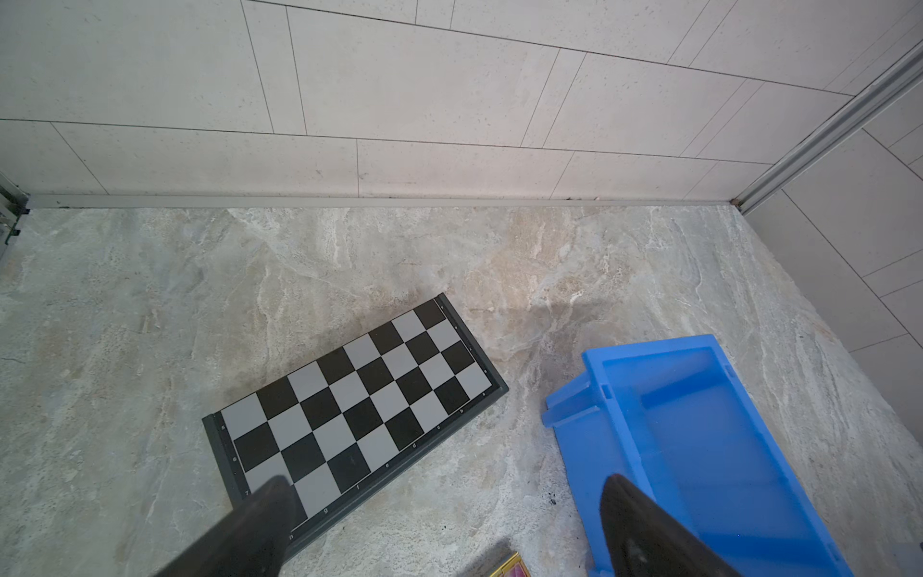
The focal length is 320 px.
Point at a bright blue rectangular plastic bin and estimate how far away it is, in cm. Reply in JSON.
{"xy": [655, 417], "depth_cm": 37.3}
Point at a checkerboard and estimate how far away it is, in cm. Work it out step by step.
Position in the image: (351, 417)
Opposite edges: (313, 361), (392, 476)
Size in pixels = sqrt((392 - 313)^2 + (476 - 361)^2) = 140 px
Actual size: about 11.9 cm
Distance from the camera = focal length * actual size / size in pixels = 320 * 11.9 / 140 = 27.2 cm
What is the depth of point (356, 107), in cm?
37.6
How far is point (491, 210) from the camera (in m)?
0.49
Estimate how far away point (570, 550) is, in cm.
30.5
